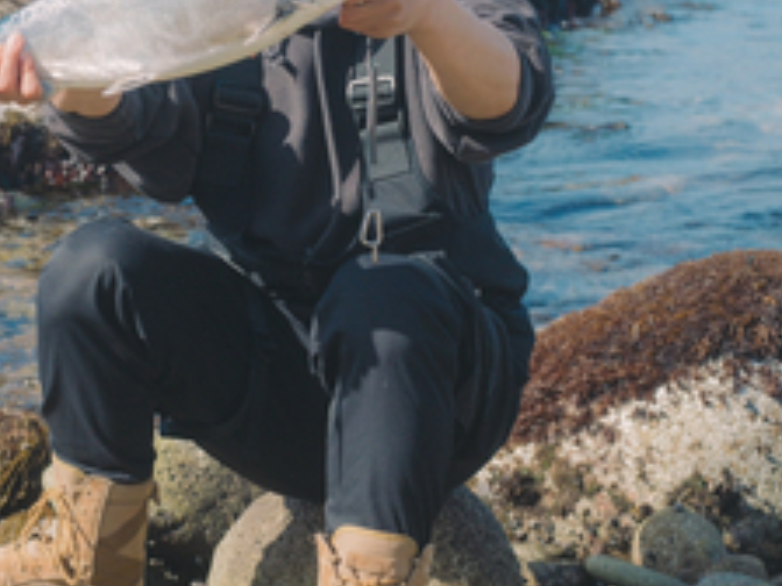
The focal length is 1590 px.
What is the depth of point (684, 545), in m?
5.93
